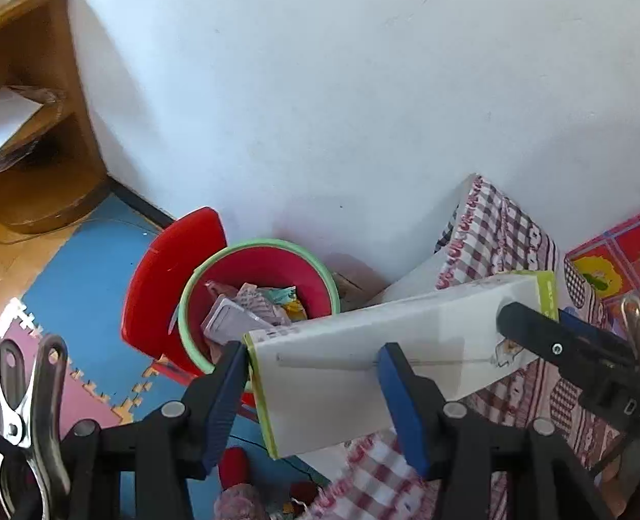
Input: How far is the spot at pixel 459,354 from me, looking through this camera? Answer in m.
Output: 0.136 metres
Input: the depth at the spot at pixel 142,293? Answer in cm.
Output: 43.7 centimetres
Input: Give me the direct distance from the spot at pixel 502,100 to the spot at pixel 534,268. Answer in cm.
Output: 19.2 centimetres
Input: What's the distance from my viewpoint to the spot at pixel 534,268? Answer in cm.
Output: 30.3 centimetres
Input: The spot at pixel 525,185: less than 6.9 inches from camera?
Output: no
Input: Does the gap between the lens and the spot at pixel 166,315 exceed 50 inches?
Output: no
